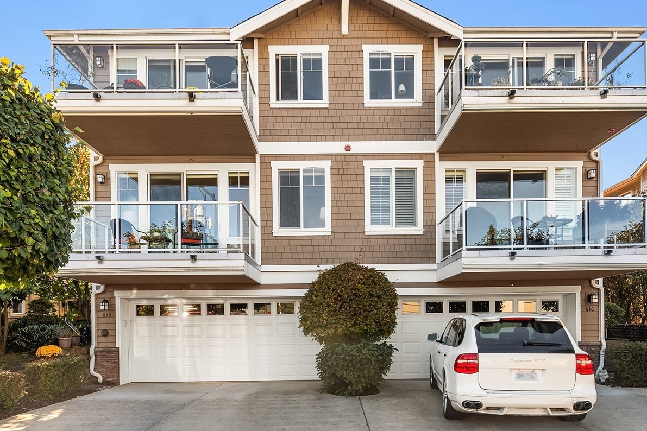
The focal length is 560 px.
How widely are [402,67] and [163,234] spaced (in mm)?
6629

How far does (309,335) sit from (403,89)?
601 centimetres

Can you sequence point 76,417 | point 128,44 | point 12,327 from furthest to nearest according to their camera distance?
point 12,327, point 128,44, point 76,417

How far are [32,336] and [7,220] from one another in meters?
13.5

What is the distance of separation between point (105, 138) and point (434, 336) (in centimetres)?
778

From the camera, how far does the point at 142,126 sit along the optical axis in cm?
1125

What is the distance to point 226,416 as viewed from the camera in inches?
359

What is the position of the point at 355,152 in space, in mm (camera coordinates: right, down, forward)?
(728, -1451, 12857)

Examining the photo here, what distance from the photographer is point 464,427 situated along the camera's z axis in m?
8.08

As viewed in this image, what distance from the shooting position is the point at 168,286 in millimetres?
12760

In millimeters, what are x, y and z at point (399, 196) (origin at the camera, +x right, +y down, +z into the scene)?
(1745, -439, 12915)

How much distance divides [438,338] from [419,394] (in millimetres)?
1322

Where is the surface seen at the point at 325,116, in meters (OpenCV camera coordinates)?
(0.04, -2.29, 12.91)

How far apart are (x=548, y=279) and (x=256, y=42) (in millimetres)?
8486

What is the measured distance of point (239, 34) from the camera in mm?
12427

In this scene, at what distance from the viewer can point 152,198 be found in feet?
42.4

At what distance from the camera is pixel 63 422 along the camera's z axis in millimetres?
8961

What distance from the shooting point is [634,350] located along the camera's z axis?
38.7 feet

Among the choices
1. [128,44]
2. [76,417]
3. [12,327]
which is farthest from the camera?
[12,327]

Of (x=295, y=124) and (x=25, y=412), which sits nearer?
(x=25, y=412)

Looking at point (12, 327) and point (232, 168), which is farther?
point (12, 327)

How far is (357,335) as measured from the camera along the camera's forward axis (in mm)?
11147
